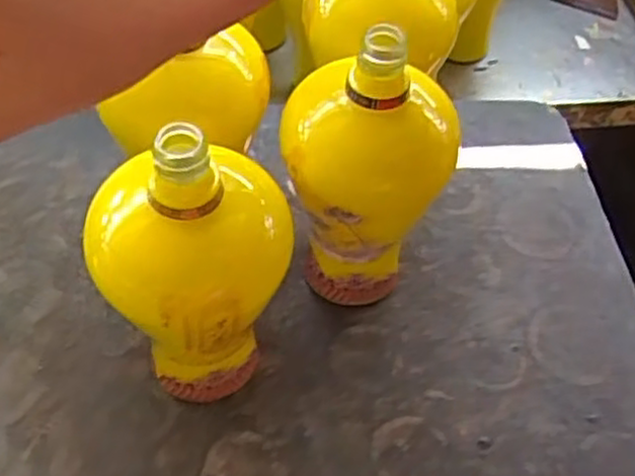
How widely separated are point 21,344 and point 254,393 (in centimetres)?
16.1

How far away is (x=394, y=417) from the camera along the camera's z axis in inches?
19.53

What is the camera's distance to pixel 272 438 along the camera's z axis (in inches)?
19.22

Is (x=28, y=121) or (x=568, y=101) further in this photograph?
(x=568, y=101)

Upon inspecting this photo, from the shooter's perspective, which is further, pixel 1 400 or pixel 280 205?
pixel 1 400

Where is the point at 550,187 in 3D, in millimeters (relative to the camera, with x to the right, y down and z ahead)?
(195, -42, 628)

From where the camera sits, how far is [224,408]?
0.50 meters

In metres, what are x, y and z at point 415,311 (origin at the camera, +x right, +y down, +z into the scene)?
(0.071, 0.053, 0.548)

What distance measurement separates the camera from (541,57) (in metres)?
0.95

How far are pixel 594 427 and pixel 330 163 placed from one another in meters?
0.26

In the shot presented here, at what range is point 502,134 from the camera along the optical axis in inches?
25.78

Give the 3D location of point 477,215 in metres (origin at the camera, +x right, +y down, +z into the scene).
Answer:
(0.128, -0.018, 0.602)

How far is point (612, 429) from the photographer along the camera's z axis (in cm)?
50.0

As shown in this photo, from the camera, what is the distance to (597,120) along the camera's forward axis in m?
0.93

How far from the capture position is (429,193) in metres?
0.44

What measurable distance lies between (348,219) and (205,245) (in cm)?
9.2

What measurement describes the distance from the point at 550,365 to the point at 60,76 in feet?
1.32

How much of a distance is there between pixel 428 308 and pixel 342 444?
0.404 feet

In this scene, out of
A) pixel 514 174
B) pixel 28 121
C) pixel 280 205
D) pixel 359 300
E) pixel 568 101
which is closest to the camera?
pixel 28 121

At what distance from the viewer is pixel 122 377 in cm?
50.7

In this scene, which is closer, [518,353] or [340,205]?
[340,205]

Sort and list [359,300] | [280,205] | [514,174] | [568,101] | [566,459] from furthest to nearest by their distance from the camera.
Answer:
[568,101] → [514,174] → [359,300] → [566,459] → [280,205]

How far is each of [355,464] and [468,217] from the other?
0.22 metres
